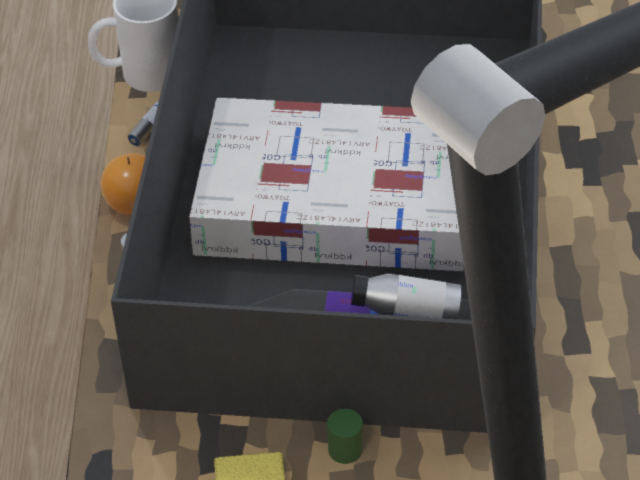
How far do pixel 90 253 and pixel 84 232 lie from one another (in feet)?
0.156

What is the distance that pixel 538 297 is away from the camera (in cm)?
180.5

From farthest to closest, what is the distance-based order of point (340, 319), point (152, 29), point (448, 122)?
point (152, 29)
point (340, 319)
point (448, 122)

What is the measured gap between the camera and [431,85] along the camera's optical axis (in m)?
0.993

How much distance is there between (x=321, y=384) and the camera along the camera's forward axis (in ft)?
5.432

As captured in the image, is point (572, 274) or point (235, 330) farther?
point (572, 274)

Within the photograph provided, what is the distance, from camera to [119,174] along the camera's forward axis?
1.858 meters

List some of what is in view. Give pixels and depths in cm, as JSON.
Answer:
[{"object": "box", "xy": [325, 186], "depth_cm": 182.7}, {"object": "cylinder", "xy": [345, 436], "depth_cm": 163.4}]

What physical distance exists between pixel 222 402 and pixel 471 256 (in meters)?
0.647

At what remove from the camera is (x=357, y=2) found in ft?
6.767

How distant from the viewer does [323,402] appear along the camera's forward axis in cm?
167.7

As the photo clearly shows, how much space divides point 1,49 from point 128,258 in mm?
1462

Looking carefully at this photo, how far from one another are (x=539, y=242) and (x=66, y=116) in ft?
4.104

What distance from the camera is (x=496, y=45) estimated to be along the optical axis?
2074 millimetres

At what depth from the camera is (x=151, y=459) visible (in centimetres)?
167.6

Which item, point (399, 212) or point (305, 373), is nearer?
point (305, 373)

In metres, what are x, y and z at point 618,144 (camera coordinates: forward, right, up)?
(1.957, 0.347, 0.111)

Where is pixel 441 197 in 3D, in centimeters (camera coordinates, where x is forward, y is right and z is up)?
(181.1, 13.1, 4.6)
